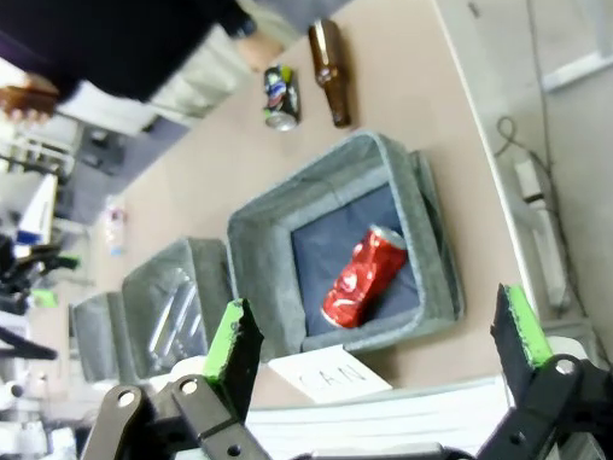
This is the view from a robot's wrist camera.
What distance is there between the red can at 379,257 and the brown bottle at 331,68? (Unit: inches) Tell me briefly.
Between the red can at 379,257 and the brown bottle at 331,68, the distance is 11.8 inches.
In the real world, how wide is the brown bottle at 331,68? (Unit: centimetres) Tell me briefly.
The brown bottle at 331,68 is approximately 4.9 centimetres in width.
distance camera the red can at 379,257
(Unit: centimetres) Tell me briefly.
The depth of the red can at 379,257 is 49.3 centimetres.
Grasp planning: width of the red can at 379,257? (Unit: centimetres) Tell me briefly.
The width across the red can at 379,257 works out to 5.1 centimetres.
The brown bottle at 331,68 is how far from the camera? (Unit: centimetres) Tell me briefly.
Along the camera's viewing axis, the brown bottle at 331,68 is 62.9 centimetres out.
